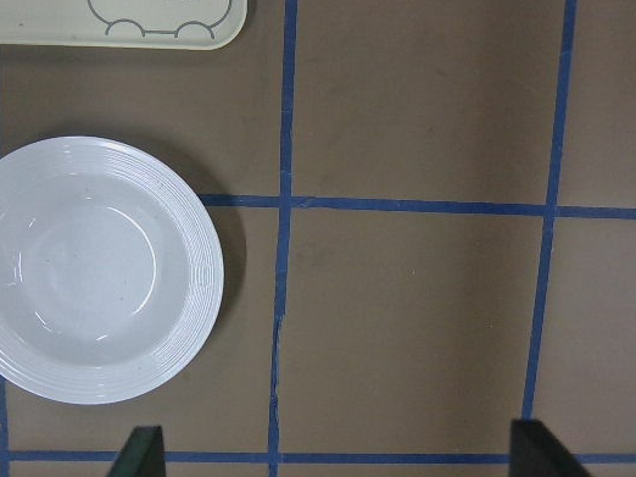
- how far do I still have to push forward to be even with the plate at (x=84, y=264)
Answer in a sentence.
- To be level with the plate at (x=84, y=264), the gripper must still advance 12.8 inches.
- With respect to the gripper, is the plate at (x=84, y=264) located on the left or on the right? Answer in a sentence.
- Compared with the jaws, the plate at (x=84, y=264) is off to the left.
